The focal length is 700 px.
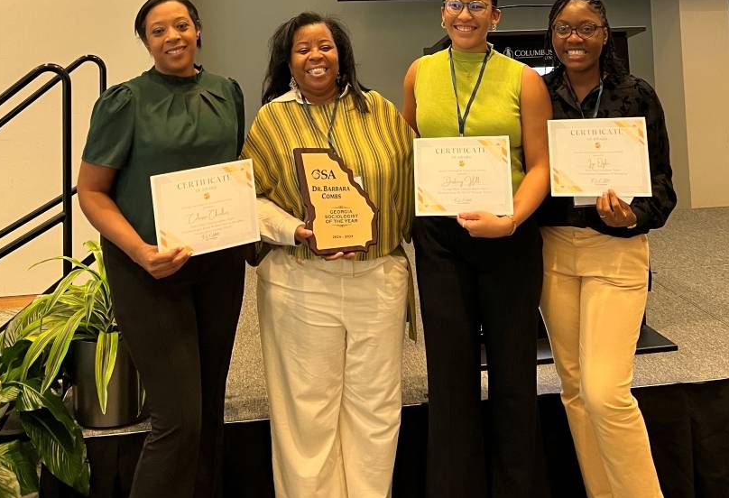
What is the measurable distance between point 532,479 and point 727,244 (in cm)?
294

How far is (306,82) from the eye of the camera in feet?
5.34

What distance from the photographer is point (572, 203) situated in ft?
5.44

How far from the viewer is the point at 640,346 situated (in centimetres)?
239

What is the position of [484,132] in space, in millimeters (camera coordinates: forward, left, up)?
(1603, -277, 268)

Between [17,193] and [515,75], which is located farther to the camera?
[17,193]

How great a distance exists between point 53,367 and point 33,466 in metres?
0.26

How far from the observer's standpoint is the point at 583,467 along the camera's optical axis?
5.93ft

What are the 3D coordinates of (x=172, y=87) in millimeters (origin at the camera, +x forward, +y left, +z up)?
(1532, 418, 352)

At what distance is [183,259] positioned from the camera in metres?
1.46

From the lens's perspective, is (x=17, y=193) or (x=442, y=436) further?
(x=17, y=193)

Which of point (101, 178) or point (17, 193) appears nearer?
point (101, 178)

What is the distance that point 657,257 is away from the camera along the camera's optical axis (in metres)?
3.90

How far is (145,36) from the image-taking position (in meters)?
1.52

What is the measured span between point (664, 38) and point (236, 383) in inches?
180

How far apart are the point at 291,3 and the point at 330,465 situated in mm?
4265

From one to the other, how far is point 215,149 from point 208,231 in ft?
0.60

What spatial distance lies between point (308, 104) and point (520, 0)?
158 inches

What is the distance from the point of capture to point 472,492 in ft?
5.74

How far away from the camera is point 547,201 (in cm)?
170

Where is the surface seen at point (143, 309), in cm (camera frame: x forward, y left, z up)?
(152, 48, -13)
